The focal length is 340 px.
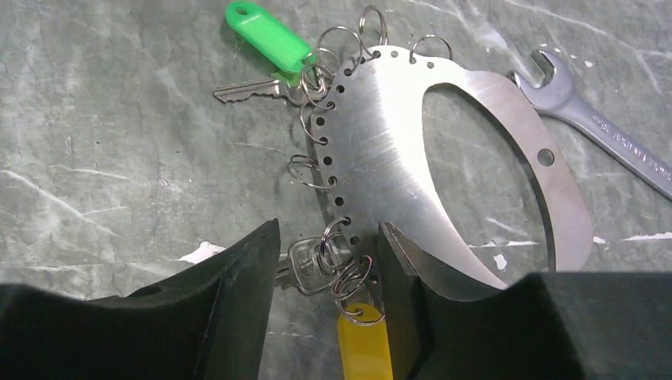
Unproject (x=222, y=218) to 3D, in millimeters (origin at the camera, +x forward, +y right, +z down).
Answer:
(154, -54, 13)

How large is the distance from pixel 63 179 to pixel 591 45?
282mm

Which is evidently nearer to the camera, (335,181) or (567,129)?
(335,181)

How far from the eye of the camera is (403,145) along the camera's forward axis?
166 millimetres

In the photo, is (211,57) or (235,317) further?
(211,57)

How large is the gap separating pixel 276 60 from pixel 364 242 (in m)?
0.09

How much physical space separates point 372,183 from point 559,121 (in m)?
0.11

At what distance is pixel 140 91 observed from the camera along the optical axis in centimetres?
15.6

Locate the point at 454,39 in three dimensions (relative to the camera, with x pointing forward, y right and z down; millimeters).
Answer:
(185, 61, -81)

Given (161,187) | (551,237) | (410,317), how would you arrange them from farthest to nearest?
(551,237), (161,187), (410,317)

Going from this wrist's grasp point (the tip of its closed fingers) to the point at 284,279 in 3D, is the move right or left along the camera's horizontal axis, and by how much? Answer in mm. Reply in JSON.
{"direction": "left", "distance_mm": 20}

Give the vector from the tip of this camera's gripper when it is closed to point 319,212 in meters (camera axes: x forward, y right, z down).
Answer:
(0.012, -0.005, -0.007)

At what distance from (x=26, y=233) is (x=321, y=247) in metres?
0.12

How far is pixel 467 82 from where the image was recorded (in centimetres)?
17.5

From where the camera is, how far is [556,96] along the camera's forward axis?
182mm

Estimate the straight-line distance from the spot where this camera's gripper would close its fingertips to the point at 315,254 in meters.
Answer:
0.02

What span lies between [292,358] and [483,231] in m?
0.11

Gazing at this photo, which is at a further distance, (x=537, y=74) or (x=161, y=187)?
(x=537, y=74)

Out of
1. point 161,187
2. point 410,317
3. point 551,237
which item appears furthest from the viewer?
point 551,237

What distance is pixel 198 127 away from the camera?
6.22 inches

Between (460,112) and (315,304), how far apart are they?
121 millimetres

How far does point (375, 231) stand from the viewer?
0.16 metres

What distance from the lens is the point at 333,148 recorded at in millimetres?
163

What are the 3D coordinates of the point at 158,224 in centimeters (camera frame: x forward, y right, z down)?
(15.0, -8.0, 1.6)

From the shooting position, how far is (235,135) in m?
0.16

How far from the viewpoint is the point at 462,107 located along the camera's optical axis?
0.591 ft

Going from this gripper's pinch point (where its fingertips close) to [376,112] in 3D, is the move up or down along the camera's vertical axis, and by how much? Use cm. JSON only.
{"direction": "up", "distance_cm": 5.5}
